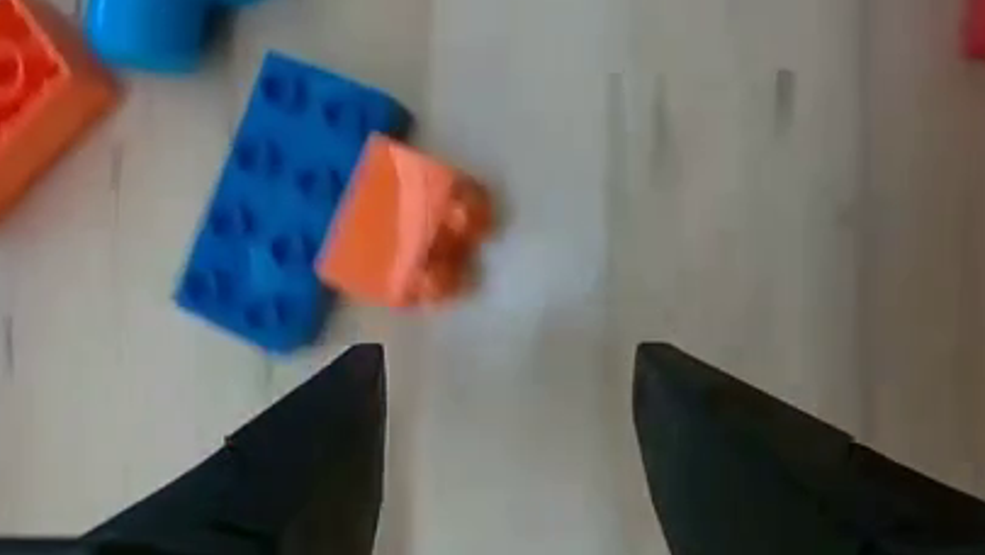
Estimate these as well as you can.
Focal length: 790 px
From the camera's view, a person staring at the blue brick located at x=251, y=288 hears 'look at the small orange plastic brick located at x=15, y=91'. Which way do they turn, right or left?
Left.

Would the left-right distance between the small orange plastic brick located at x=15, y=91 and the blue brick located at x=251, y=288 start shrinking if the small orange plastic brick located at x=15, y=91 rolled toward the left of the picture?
No.

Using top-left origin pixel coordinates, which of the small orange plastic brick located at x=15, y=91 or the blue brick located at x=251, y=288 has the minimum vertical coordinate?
The small orange plastic brick.

